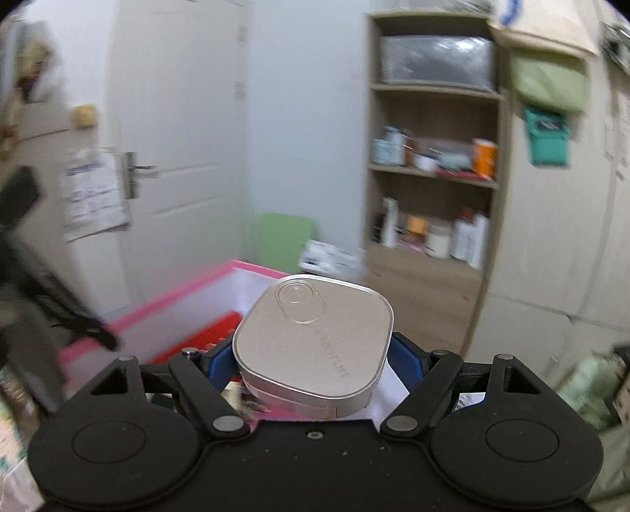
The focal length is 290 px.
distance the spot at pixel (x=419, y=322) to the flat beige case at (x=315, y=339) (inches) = 42.4
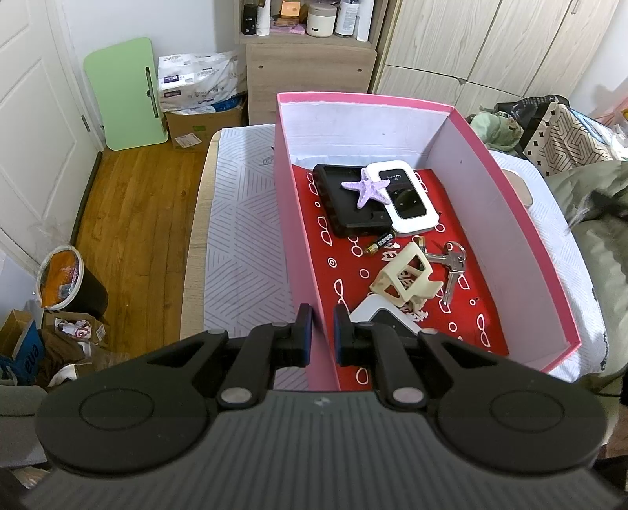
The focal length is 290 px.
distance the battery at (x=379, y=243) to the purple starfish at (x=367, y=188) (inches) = 2.5
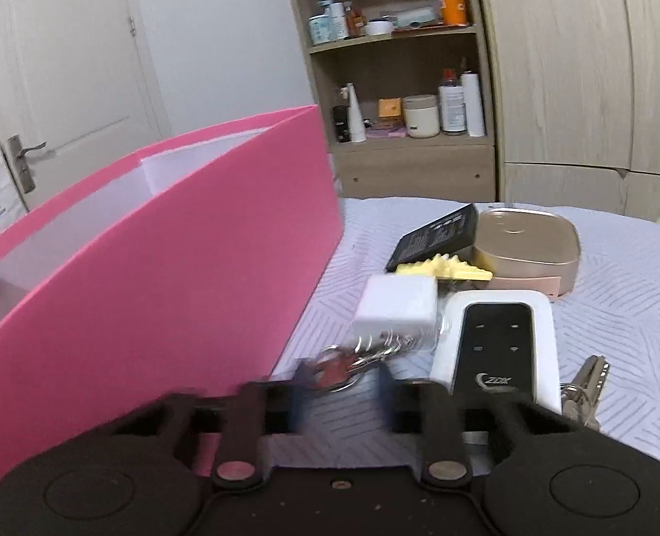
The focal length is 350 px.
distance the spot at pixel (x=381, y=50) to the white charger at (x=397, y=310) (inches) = 45.3
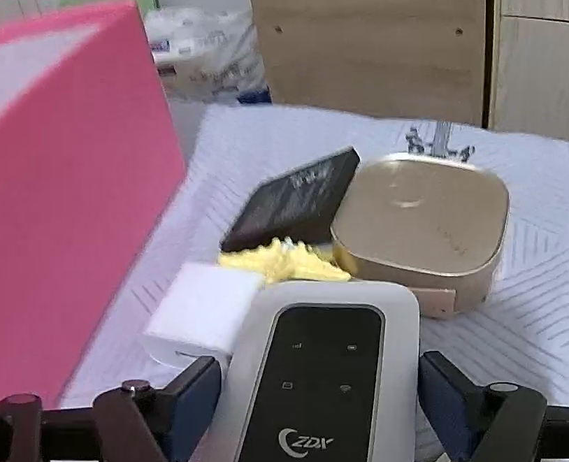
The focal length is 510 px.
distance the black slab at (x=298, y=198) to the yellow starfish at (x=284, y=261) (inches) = 1.4
